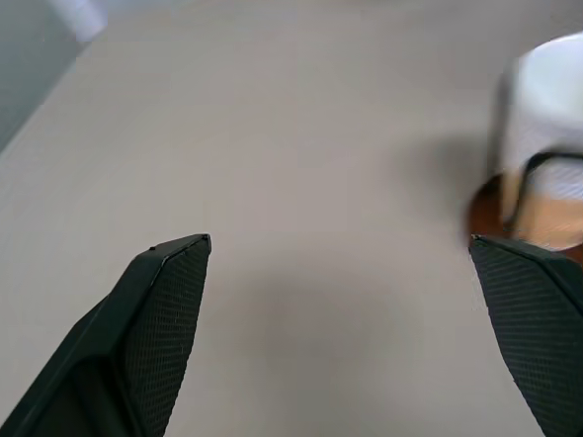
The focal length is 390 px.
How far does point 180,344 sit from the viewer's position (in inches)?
3.22

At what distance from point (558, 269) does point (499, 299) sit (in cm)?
2.0

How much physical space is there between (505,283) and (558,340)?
20mm

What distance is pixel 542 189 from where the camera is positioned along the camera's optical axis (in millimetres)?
215

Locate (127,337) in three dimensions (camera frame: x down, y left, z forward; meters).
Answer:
(0.019, 0.026, 0.061)

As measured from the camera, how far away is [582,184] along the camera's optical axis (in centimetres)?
19.8

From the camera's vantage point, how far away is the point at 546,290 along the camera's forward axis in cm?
7.1

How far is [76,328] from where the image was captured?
0.064 metres

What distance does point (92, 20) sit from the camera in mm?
846

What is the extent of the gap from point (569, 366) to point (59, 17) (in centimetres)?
101.3

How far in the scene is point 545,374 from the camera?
0.237 feet

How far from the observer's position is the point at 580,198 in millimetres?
206

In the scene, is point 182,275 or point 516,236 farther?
point 516,236

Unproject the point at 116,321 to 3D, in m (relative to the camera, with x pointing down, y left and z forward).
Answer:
(0.017, 0.028, 0.062)

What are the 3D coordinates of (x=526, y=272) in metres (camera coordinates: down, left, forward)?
(0.011, -0.048, 0.078)

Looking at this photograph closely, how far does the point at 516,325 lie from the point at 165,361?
0.073m

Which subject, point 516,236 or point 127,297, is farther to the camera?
point 516,236

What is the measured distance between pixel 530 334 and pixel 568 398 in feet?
0.045

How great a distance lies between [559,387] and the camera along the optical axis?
0.223ft
